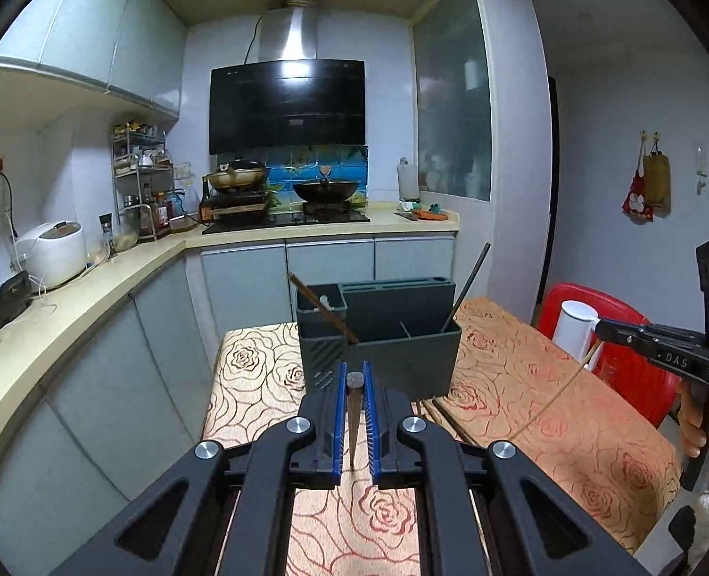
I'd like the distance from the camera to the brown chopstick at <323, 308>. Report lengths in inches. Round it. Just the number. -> 12
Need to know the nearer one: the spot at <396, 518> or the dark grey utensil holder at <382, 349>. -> spot at <396, 518>
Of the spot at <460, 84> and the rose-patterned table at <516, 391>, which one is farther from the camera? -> spot at <460, 84>
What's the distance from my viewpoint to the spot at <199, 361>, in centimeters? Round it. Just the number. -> 115
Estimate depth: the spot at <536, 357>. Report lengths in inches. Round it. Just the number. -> 19
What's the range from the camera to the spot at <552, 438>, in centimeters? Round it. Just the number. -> 29
